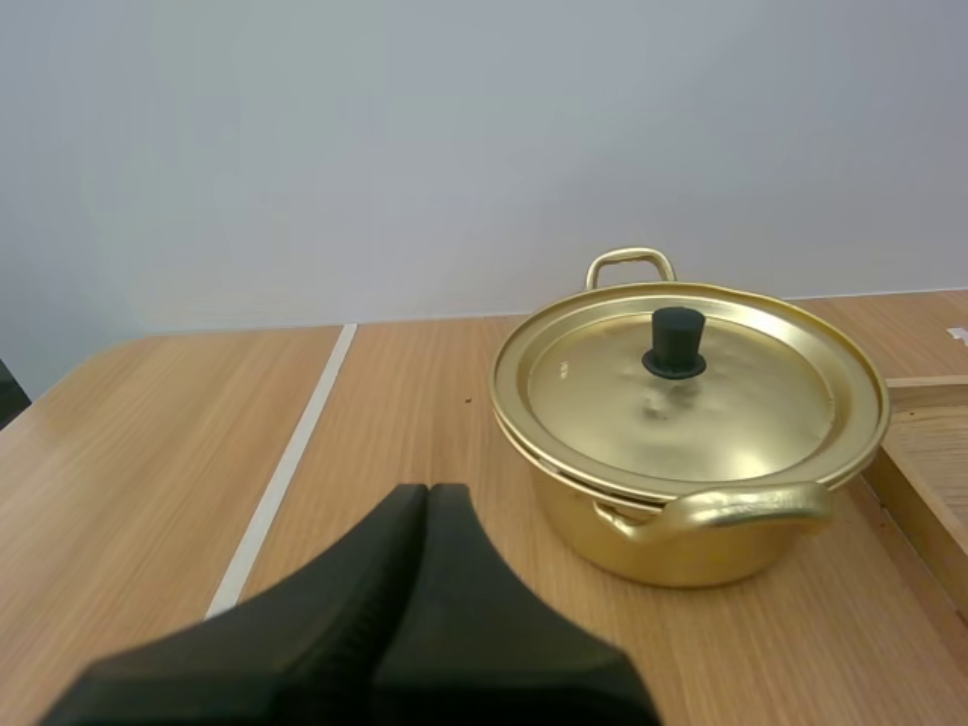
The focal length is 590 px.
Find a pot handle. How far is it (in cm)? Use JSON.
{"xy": [802, 505], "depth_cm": 17.4}
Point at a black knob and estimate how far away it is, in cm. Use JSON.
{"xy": [673, 359], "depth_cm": 25.6}
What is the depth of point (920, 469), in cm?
29.0
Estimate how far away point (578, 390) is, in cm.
26.2
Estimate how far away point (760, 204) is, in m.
0.425
